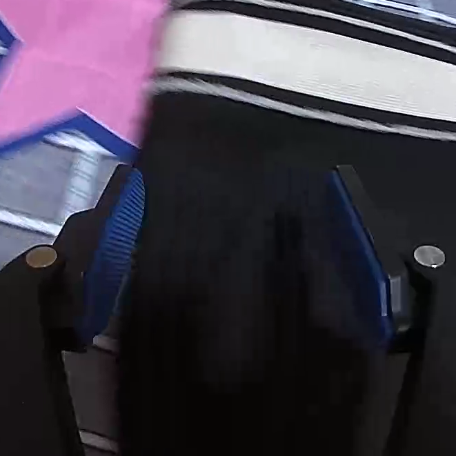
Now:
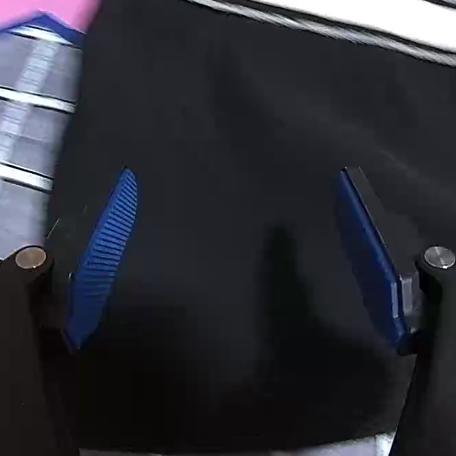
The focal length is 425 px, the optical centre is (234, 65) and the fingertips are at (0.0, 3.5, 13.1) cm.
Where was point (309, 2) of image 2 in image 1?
[398, 99]
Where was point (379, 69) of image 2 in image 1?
out of view
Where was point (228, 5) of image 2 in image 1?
[310, 110]
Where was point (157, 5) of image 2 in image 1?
[230, 116]
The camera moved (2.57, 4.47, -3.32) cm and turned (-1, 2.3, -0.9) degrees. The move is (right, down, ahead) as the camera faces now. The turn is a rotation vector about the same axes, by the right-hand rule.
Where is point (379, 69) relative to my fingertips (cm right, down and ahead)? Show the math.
Match in image 1: out of view, so can't triangulate
Estimated depth ≈ 19.1 cm
Right of the camera ≈ 6.8 cm
Down from the camera ≈ 0.2 cm
Offset = (right, down, depth) − fingertips = (6.8, 0.2, 19.1) − (0.0, 3.5, 13.1) = (6.8, -3.3, 6.0) cm
Between the fingers? no
